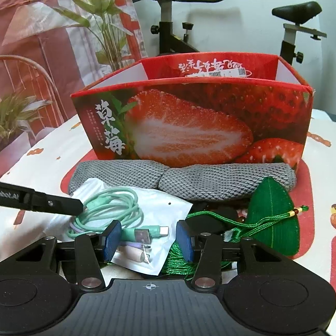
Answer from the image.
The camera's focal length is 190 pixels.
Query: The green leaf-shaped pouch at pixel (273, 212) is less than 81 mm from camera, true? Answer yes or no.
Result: No
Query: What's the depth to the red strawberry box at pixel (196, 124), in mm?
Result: Around 201 mm
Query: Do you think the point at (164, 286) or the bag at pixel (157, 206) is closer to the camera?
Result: The point at (164, 286)
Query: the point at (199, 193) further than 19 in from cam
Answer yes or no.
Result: No
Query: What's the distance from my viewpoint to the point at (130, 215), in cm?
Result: Around 18 cm
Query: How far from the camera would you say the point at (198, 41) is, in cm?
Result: Around 98 cm
